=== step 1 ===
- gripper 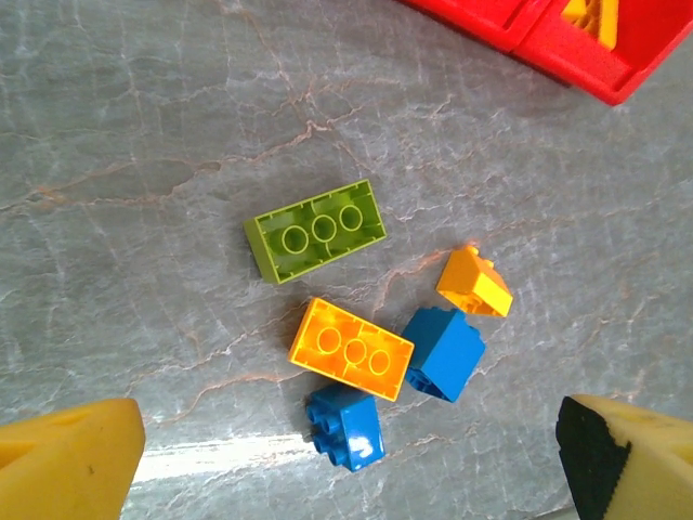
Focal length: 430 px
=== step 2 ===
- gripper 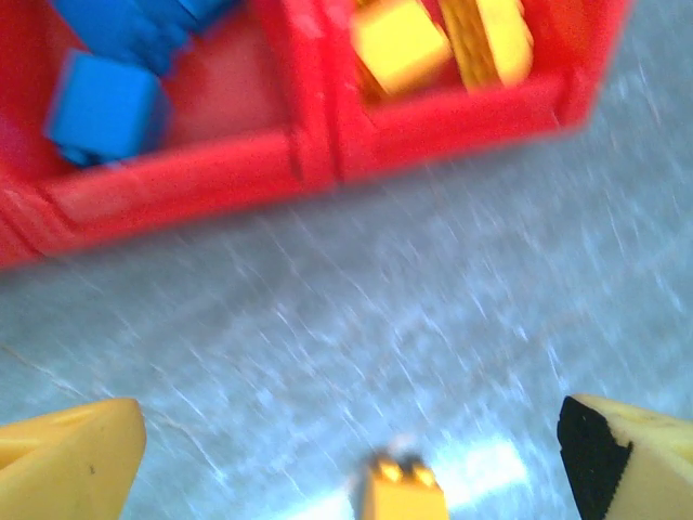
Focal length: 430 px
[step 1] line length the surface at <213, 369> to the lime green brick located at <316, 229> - 8.3 centimeters.
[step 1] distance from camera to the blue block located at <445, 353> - 22.6 centimeters.
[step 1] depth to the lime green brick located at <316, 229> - 21.6 centimeters.
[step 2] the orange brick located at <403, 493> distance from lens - 18.1 centimeters.
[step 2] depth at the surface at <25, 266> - 19.0 centimeters.
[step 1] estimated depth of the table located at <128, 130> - 18.2 centimeters.
